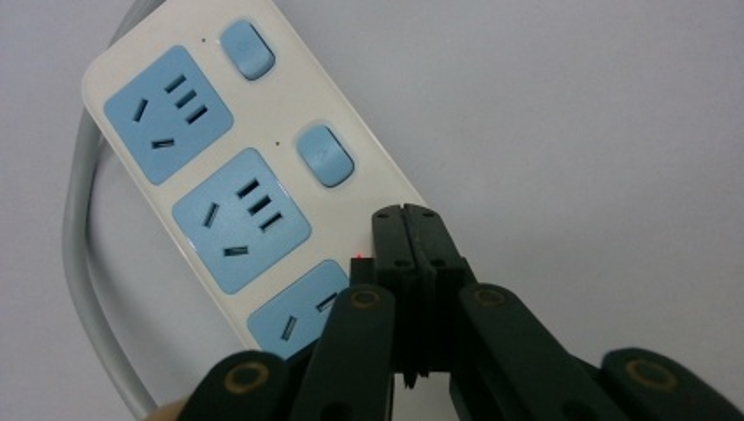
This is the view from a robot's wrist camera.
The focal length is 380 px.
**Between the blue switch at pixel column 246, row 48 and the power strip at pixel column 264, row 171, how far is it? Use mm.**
39 millimeters

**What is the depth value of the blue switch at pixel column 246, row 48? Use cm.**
11.7 centimeters

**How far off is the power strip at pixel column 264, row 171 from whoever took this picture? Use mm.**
115 millimeters

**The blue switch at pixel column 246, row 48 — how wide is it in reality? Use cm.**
1.1 centimeters

